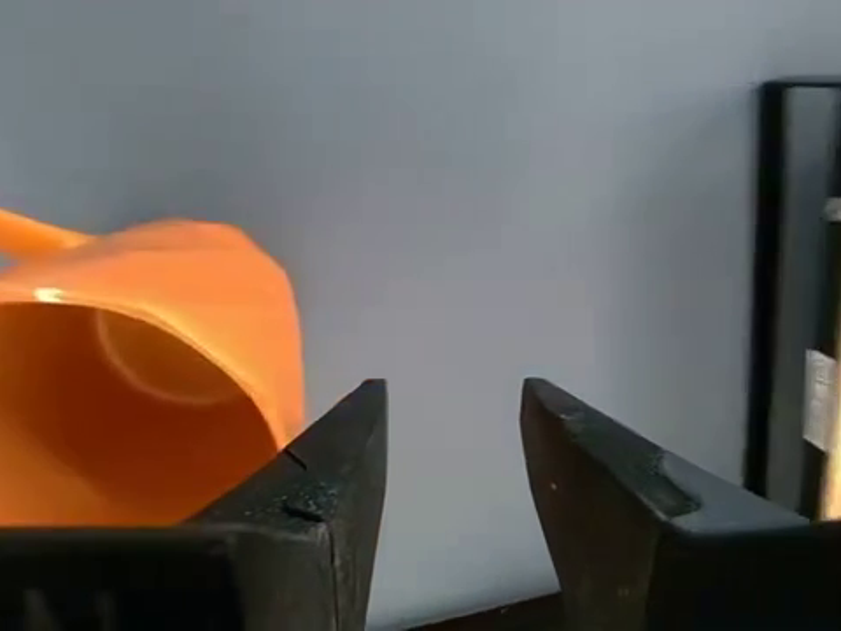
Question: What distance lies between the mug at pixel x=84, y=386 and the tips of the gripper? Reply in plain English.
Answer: 0.129 m from the fingertips.

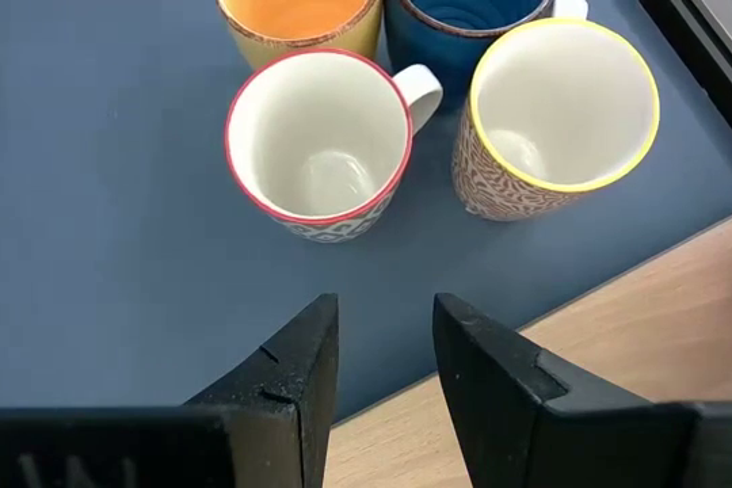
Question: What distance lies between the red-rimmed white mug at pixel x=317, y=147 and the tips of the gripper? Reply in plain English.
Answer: 0.196 m from the fingertips.

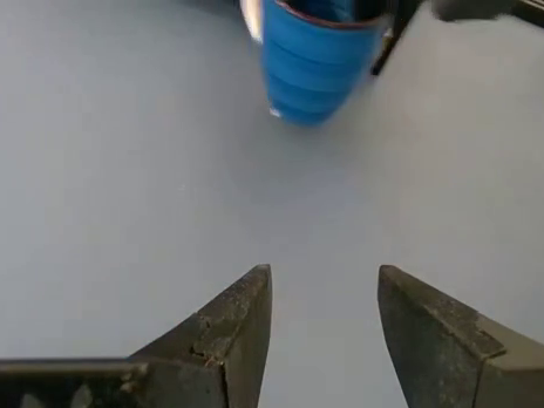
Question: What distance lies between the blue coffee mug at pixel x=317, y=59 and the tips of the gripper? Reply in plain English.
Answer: 0.178 m from the fingertips.

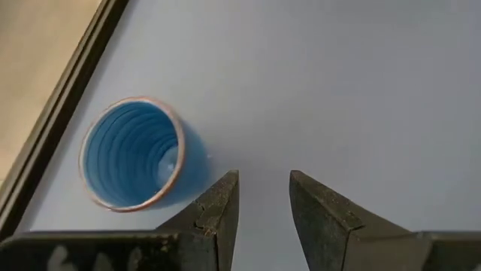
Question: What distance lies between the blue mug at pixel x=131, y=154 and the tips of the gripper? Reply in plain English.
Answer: 0.168 m from the fingertips.

